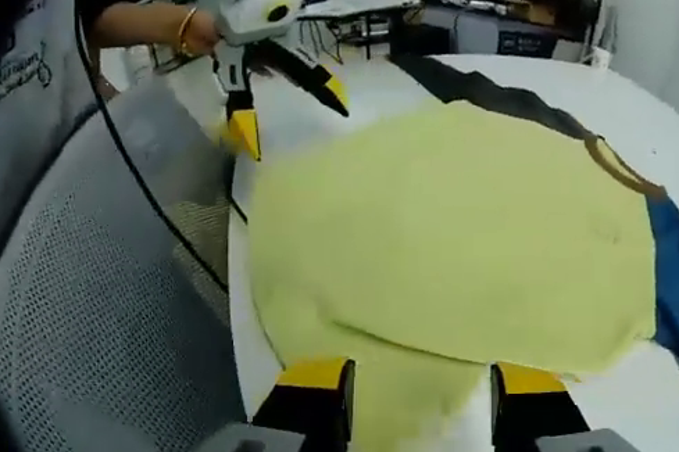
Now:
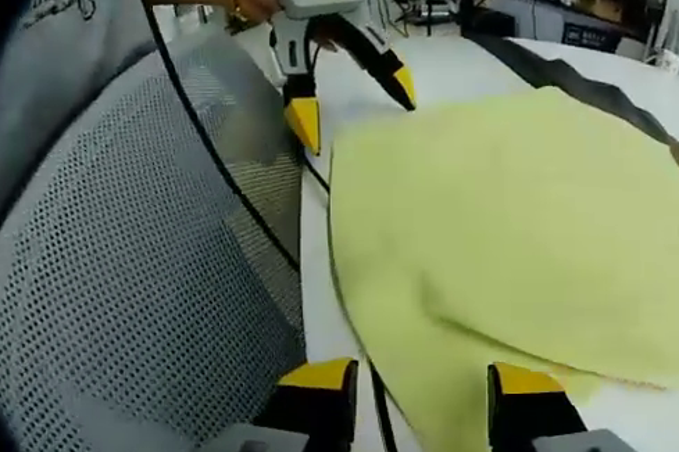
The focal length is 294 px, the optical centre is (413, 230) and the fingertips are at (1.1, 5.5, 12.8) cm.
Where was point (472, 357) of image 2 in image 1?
[391, 363]
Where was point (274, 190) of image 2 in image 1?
[206, 227]
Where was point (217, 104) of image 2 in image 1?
[155, 155]
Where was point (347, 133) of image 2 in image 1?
[267, 168]
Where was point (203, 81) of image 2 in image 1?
[143, 134]
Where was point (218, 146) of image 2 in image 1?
[157, 192]
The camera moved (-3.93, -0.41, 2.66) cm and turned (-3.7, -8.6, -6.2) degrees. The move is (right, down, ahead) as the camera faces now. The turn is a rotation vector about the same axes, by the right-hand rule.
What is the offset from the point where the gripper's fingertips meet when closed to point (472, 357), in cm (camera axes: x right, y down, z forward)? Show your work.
In image 1: (391, 363)
Lens distortion: too large to triangulate
Depth ≈ 13.6 cm
Right of the camera ≈ 3.0 cm
Down from the camera ≈ 6.4 cm
From the fingertips = (right, down, depth) - fingertips = (3.0, 6.4, 13.6) - (1.1, 5.5, 12.8) = (1.9, 0.9, 0.8) cm
Between the fingers? maybe
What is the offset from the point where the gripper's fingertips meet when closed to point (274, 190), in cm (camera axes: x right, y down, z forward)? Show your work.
In image 1: (206, 227)
Lens distortion: too large to triangulate
Depth ≈ 20.3 cm
Right of the camera ≈ -10.5 cm
Down from the camera ≈ -3.0 cm
From the fingertips = (right, down, depth) - fingertips = (-10.5, -3.0, 20.3) - (1.1, 5.5, 12.8) = (-11.6, -8.5, 7.5) cm
Between the fingers? no
